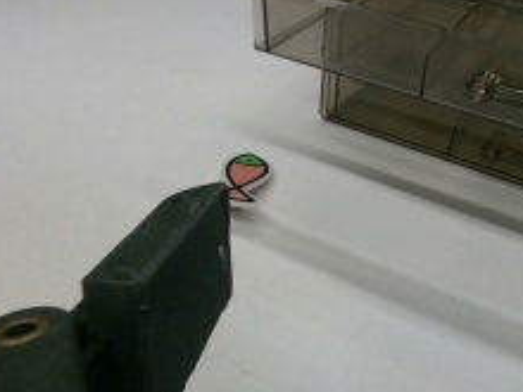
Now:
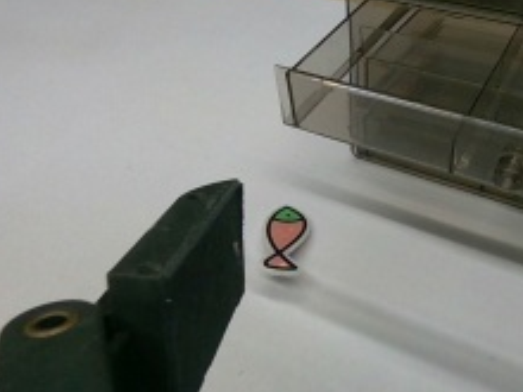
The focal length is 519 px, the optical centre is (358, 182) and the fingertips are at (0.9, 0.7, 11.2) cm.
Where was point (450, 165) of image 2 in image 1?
[421, 89]
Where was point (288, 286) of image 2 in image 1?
[244, 222]
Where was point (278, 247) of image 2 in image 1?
[237, 183]
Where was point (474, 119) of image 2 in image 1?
[453, 31]
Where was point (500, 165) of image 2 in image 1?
[470, 79]
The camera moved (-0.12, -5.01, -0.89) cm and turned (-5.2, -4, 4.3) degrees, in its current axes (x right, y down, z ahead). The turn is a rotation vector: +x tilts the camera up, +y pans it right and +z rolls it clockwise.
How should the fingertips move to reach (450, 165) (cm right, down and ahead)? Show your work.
In image 1: (421, 89)
Lens distortion: small
Corrected for the turn = (421, 89) rotated by (5.2, 4, -4.3) degrees = (451, 32)
Parallax in y = 32 - 165 = -133 px
Pixels from centre = 32 - 182 = -150 px
Depth = (focal length × move down - pixels from centre × move ahead) / parallax = (519 × (-5.01) - (-150) × (-0.89)) / (-133) = (-2600.19 - 133.5) / (-133) = -2733.69 / (-133) = 20.6 cm
Right of the camera = (x - centre x) × depth / focal length = (450 - 358) × 20.6 / 519 = 3.7 cm
Down from the camera = (y - centre y) × depth / focal length = (165 - 182) × 20.6 / 519 = -0.7 cm
Offset = (right, down, depth) - fingertips = (3.7, -0.7, 20.6) - (0.9, 0.7, 11.2) = (2.8, -1.4, 9.4) cm
Would closing now pinch that exact spot? no
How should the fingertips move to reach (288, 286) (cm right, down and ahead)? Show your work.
In image 1: (244, 222)
Lens distortion: small
Corrected for the turn = (244, 222) rotated by (5.2, 4, -4.3) degrees = (283, 182)
Parallax in y = 182 - 286 = -104 px
Pixels from centre = 182 - 182 = 0 px
Depth = (focal length × move down - pixels from centre × move ahead) / parallax = (519 × (-5.01) - 0 × (-0.89)) / (-104) = (-2600.19 - 0) / (-104) = -2600.19 / (-104) = 25.0 cm
Right of the camera = (x - centre x) × depth / focal length = (288 - 358) × 25.0 / 519 = -3.4 cm
Down from the camera = (y - centre y) × depth / focal length = (286 - 182) × 25.0 / 519 = 5.0 cm
Offset = (right, down, depth) - fingertips = (-3.4, 5.0, 25.0) - (0.9, 0.7, 11.2) = (-4.3, 4.3, 13.8) cm
Would closing now pinch that exact spot? no
